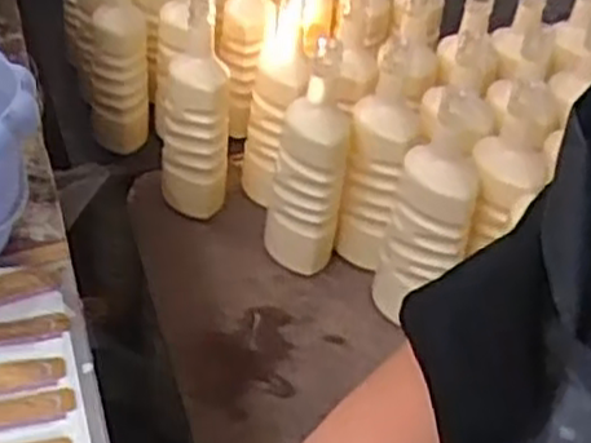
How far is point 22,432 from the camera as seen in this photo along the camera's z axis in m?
0.47

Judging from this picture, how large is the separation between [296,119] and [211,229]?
0.750ft

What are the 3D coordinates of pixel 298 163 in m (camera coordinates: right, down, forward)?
(0.002, -0.061, 0.966)

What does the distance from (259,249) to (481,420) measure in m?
0.76

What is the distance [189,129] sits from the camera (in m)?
1.07

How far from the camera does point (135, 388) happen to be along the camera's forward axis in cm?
112.4

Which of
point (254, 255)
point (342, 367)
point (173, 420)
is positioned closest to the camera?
point (342, 367)

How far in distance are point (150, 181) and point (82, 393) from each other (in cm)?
71.7

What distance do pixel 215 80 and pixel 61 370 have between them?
60.5 centimetres

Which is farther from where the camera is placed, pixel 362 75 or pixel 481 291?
pixel 362 75

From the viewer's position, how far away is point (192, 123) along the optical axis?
106.0cm

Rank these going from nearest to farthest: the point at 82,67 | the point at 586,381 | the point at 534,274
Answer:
the point at 586,381 < the point at 534,274 < the point at 82,67

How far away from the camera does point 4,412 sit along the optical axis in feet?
1.59

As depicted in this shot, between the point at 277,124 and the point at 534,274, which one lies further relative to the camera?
the point at 277,124

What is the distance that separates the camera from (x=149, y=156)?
1.25 m

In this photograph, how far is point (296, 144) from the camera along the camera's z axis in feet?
3.15

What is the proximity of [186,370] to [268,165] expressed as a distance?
0.35 m

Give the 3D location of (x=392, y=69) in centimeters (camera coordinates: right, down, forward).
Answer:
(10.1, -16.1, 98.7)

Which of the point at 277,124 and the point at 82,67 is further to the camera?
the point at 82,67

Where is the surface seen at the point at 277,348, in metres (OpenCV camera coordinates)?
(-0.019, 0.130, 0.940)

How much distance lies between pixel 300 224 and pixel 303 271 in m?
0.07

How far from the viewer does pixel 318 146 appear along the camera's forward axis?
97.4cm

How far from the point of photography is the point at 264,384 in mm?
893
